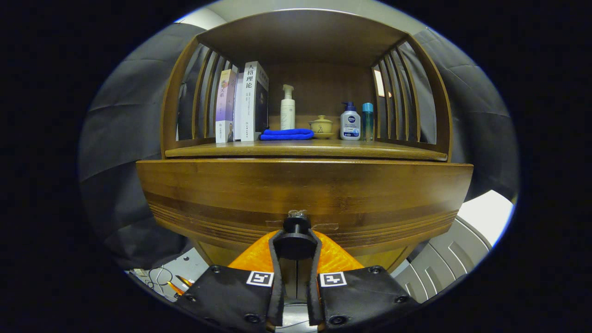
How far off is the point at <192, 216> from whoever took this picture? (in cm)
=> about 17.1 cm
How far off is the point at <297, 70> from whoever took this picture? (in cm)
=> about 45.8 cm
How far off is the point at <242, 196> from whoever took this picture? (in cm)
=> about 15.4 cm
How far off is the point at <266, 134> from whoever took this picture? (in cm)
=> about 36.4 cm
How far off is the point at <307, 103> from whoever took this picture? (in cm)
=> about 49.8 cm
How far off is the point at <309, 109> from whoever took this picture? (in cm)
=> about 50.4 cm
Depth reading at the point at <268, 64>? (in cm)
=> about 45.0 cm
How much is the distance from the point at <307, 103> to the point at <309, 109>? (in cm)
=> about 2.8 cm
